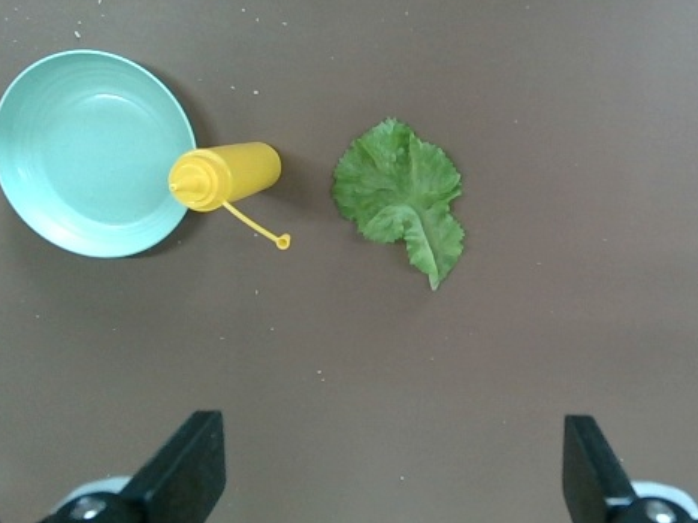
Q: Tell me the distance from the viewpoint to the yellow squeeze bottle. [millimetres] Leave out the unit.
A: 428
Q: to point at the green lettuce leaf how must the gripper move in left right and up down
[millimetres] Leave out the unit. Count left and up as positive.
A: (27, 48)
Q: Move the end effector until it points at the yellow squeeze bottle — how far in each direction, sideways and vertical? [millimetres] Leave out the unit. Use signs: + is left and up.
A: (155, 58)
